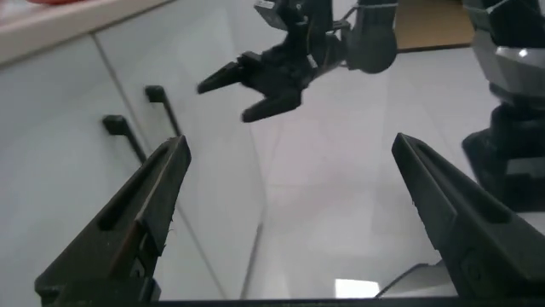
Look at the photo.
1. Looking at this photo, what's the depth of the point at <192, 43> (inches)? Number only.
20.0
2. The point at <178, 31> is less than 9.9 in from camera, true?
No.
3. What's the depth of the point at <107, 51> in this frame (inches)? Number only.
12.1
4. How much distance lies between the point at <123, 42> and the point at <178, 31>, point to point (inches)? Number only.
5.8
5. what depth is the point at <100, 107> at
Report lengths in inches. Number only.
11.7
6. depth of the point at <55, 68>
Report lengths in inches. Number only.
9.7
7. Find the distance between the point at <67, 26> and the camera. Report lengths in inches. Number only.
9.7
